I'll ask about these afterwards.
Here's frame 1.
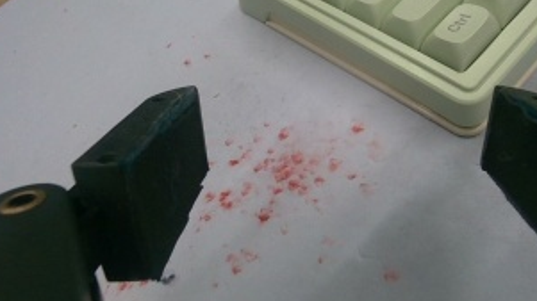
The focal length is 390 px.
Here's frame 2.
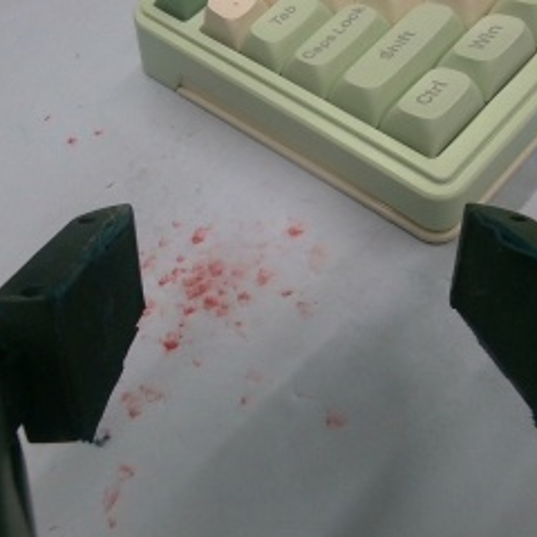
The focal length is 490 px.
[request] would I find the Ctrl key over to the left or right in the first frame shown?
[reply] Right
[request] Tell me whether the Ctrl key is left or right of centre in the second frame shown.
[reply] Right
